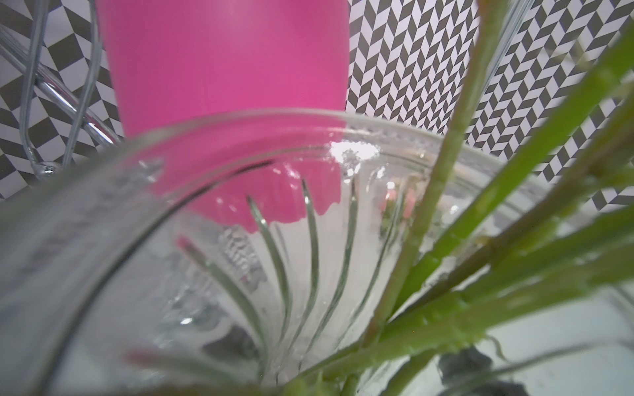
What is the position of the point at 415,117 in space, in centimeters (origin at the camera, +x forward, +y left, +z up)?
(55.8, -23.3, 19.4)

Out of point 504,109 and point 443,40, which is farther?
point 504,109

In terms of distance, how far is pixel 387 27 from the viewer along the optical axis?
15.49 inches

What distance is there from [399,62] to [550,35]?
358 mm

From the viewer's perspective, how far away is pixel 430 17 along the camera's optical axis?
0.43m

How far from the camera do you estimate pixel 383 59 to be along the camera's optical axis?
0.42 metres

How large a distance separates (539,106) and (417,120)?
12.44 inches

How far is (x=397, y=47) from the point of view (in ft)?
1.39

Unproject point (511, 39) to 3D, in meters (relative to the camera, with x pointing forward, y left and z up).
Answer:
(0.520, -0.443, 0.356)

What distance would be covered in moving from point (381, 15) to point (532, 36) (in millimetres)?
396

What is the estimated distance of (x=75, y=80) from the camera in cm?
24.1

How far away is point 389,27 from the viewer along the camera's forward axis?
0.40 meters

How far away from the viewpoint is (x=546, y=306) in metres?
0.06

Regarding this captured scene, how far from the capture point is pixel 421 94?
0.53 meters

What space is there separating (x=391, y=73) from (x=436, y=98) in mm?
176

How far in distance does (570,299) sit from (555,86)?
74.8cm

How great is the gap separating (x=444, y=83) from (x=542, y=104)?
0.874 ft

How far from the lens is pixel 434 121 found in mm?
596

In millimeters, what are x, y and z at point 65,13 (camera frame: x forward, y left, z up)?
(217, 252, 172)
